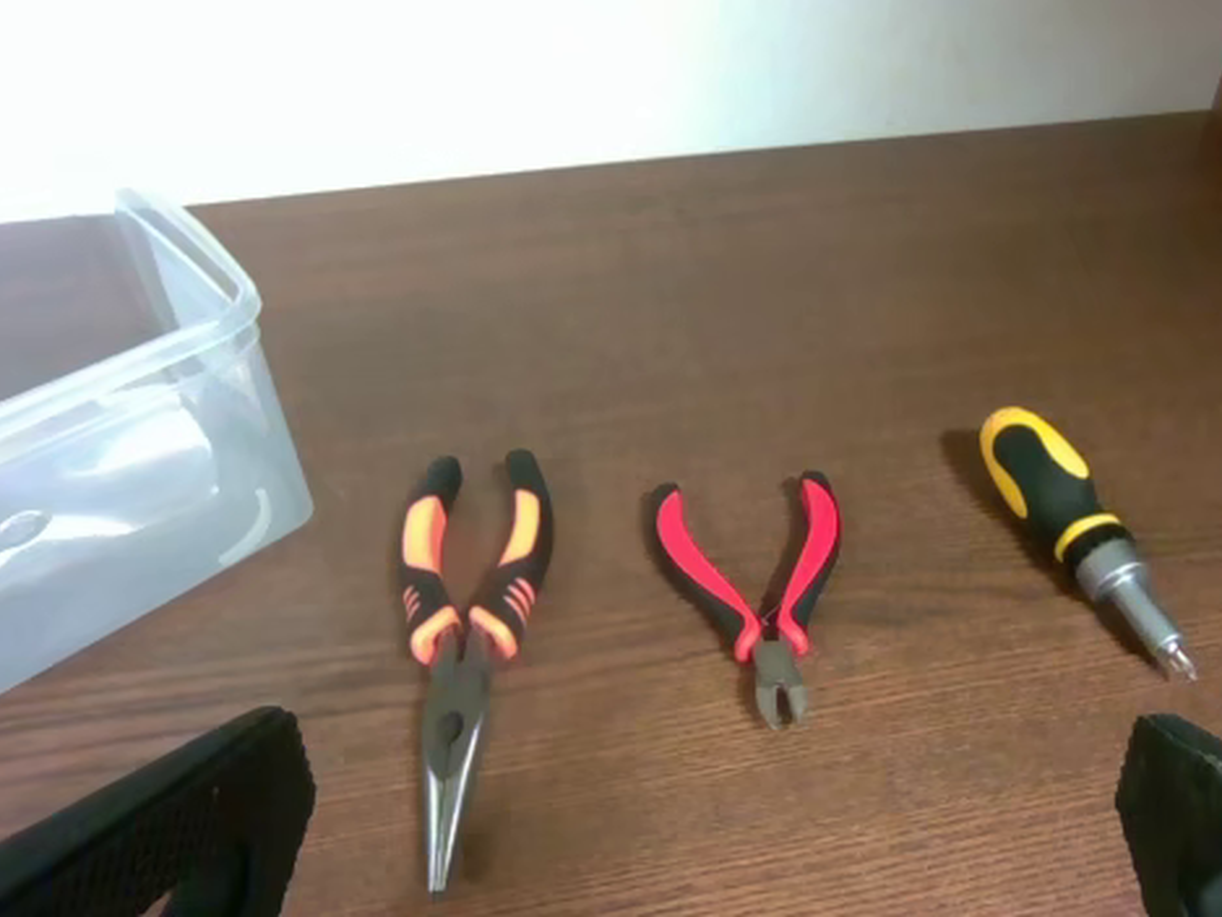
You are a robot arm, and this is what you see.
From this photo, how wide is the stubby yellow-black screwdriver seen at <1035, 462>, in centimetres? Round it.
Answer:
~2 centimetres
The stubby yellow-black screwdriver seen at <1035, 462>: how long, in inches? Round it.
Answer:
~5 inches
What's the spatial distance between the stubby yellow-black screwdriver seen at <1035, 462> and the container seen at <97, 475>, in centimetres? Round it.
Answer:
~31 centimetres
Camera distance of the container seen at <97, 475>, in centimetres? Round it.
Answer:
~25 centimetres
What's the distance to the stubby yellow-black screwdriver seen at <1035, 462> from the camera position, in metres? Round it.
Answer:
~0.31 metres
